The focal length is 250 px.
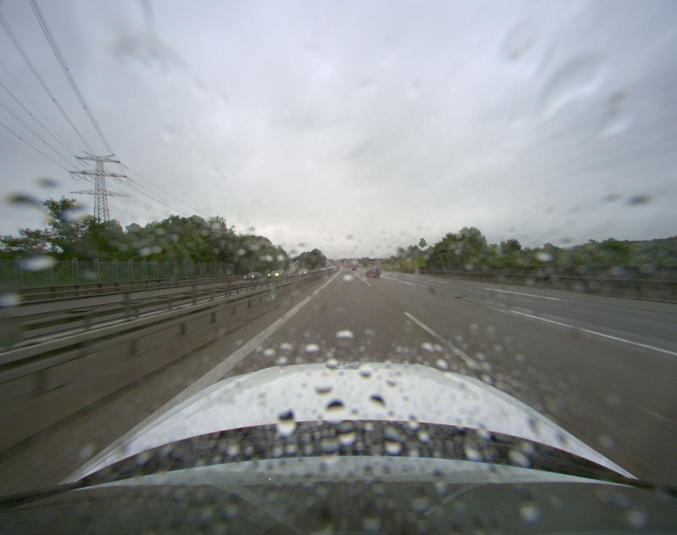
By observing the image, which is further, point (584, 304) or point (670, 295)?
point (670, 295)

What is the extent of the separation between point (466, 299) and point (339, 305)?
19.6 feet

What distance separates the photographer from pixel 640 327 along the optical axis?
6080 mm

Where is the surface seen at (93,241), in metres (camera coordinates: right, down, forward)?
(-44.01, -4.32, 44.59)

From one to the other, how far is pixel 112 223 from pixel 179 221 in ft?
40.5

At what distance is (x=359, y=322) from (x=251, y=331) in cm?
285

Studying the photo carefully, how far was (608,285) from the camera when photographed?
49.0 ft

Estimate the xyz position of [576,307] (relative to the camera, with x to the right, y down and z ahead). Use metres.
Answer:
(8.40, 1.46, 9.12)

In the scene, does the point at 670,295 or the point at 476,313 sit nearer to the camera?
the point at 476,313

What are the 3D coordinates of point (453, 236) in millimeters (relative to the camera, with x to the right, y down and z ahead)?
(23019, -6045, 53053)

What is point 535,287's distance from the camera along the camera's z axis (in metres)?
17.2

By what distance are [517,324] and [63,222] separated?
209 ft

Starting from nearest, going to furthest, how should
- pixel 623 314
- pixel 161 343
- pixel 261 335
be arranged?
pixel 161 343 < pixel 261 335 < pixel 623 314

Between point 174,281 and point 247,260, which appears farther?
point 247,260

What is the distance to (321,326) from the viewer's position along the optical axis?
6657 millimetres

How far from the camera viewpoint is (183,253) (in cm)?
4435

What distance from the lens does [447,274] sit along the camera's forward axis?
3834 cm

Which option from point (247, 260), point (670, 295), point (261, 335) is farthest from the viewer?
point (247, 260)

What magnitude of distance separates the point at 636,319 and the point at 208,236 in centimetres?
6119

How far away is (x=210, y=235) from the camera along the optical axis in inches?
2159

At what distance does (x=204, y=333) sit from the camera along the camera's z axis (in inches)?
229

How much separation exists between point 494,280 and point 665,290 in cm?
1201

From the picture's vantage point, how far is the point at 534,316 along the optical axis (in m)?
7.64
